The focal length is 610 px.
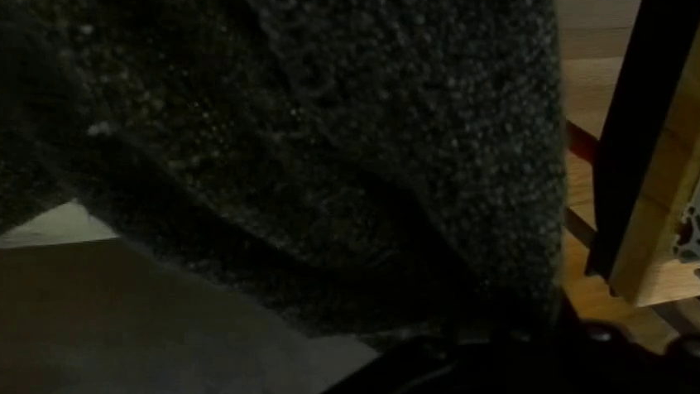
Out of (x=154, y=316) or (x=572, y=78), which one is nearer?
(x=154, y=316)

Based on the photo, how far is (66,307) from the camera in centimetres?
59.8

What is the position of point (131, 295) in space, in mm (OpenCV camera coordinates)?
(-207, 95, 604)

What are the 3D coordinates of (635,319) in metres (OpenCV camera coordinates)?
(0.797, 0.341, 1.608)

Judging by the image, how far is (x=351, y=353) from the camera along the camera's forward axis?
719 mm

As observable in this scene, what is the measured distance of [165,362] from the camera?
65.9 centimetres

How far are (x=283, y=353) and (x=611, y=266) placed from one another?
1.321 feet

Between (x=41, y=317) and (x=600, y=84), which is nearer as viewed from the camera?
(x=41, y=317)

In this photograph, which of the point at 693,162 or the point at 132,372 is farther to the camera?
the point at 132,372

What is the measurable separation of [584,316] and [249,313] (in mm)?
1172

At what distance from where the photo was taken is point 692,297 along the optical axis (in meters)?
0.39

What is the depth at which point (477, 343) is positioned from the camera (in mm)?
129

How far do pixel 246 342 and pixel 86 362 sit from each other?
15.5 centimetres

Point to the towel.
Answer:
(396, 99)

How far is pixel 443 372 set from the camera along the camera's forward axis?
0.11 m

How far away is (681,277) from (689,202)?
5.8cm

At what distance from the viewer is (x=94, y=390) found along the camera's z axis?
2.164 feet

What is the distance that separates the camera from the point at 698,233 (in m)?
0.34
